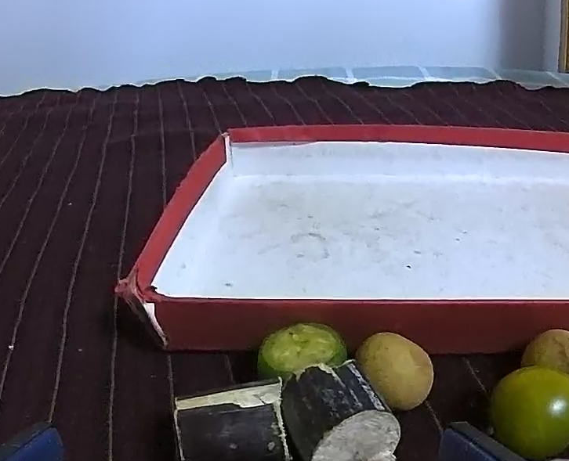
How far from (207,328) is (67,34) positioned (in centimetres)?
90.5

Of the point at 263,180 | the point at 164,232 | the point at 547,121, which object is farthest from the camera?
the point at 547,121

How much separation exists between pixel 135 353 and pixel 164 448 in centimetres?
5.9

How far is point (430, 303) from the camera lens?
0.705ft

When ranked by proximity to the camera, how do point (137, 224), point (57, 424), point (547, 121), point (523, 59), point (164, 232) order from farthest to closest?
1. point (523, 59)
2. point (547, 121)
3. point (137, 224)
4. point (164, 232)
5. point (57, 424)

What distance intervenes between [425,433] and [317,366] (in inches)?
1.99

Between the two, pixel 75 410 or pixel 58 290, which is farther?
pixel 58 290

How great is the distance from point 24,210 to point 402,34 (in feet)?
2.30

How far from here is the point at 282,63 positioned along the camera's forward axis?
0.95 m

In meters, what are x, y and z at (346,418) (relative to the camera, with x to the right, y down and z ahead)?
(0.019, 0.056, 0.169)

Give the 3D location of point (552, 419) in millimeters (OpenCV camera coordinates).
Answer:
(89, 60, 172)

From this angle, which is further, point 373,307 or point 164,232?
point 164,232

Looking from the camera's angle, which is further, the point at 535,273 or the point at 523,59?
the point at 523,59

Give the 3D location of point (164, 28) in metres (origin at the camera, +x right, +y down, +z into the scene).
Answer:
(-0.198, -0.347, 0.943)

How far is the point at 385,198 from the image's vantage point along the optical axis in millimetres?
365

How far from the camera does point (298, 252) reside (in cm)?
31.2

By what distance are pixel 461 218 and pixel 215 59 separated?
28.28 inches

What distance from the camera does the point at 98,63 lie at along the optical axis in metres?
0.98

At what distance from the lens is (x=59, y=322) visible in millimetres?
268

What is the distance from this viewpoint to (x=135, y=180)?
41.6 cm

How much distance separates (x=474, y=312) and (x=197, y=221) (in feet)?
0.54

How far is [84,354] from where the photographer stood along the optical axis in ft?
0.81

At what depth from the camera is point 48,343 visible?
25.4 cm
